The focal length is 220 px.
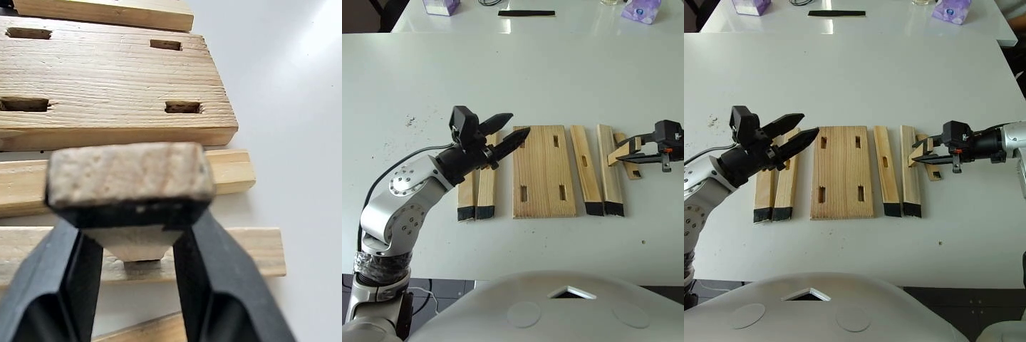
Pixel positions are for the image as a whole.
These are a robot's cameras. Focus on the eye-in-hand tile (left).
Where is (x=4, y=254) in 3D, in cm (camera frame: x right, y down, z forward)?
(-8.8, 4.4, 10.3)

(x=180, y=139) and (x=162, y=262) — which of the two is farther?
(x=180, y=139)

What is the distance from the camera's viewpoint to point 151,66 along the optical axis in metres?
0.192

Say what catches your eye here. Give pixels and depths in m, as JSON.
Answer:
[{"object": "crossbar", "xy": [131, 175], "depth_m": 0.048}]

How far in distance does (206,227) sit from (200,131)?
0.119m

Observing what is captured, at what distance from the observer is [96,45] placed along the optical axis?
0.186 metres

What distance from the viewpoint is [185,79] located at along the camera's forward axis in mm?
196

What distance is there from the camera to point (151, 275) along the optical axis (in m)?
0.111

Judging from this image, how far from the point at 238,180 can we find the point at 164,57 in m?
0.127

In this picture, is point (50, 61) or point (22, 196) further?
point (50, 61)

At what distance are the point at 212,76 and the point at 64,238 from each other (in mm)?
190

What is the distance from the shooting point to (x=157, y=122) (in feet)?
0.539

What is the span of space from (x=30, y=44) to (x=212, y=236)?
20.0cm

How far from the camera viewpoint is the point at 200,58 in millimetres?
214

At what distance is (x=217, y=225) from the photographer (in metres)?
0.072

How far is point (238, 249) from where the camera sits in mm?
65

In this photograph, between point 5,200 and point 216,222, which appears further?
point 5,200

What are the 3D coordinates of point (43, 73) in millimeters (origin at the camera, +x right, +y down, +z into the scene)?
(-95, -73, 155)
